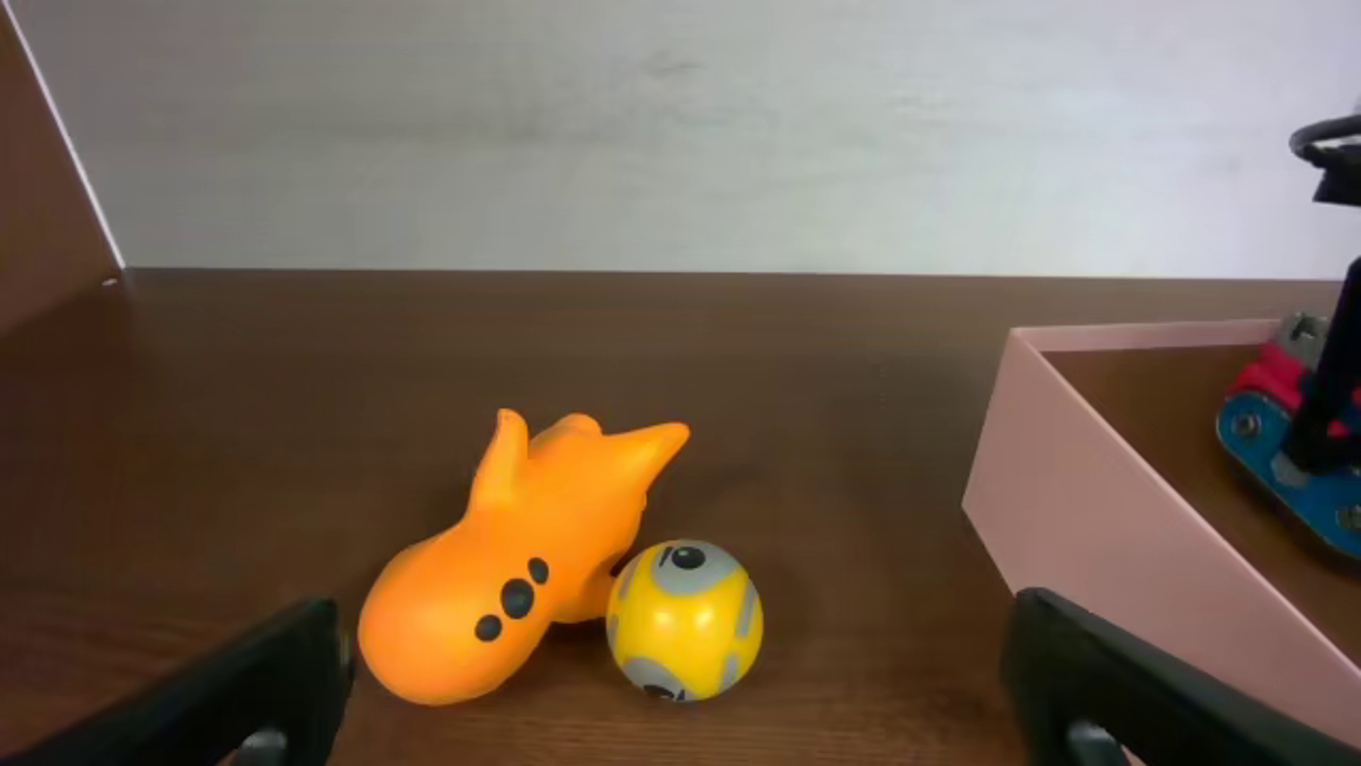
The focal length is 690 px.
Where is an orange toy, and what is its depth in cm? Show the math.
Location: (507, 575)
Endpoints: (412, 701), (607, 437)
Span in the image = √((607 − 412)² + (701 − 437)²) = 328 px
True span ≈ 12.6 cm
Distance = focal length × true span / span in the image = 690 × 12.6 / 328 = 26.5 cm
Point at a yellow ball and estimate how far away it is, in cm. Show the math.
Location: (683, 618)
Endpoints: (684, 541), (684, 701)
Span in the image = 701 − 541 = 160 px
True span ≈ 5.5 cm
Distance = focal length × true span / span in the image = 690 × 5.5 / 160 = 23.7 cm
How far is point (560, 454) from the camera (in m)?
0.302
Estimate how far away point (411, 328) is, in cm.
52.7
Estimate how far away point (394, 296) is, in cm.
57.7
